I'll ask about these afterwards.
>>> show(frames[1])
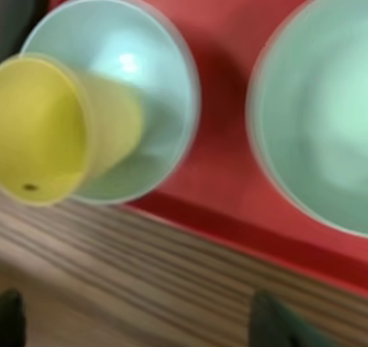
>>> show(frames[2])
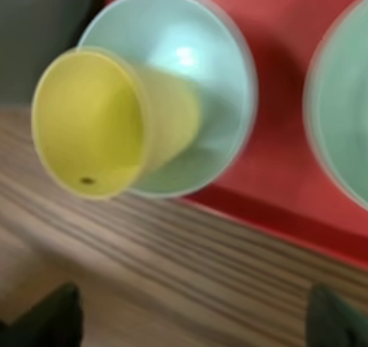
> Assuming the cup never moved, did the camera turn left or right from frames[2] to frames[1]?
right
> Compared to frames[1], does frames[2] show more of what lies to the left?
yes
